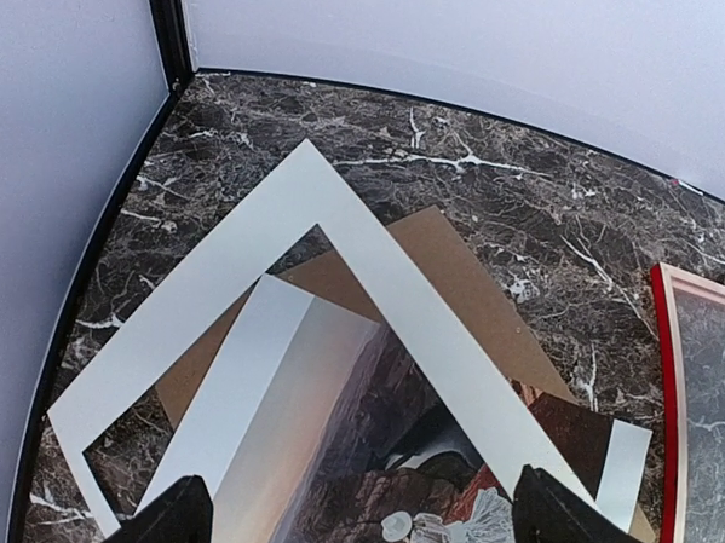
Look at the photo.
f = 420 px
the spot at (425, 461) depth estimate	11.5 inches
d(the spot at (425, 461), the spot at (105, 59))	19.2 inches
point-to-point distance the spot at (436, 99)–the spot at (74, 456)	22.1 inches
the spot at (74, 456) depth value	9.9 inches
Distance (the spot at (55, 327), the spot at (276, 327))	9.2 inches
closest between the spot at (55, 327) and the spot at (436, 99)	the spot at (55, 327)
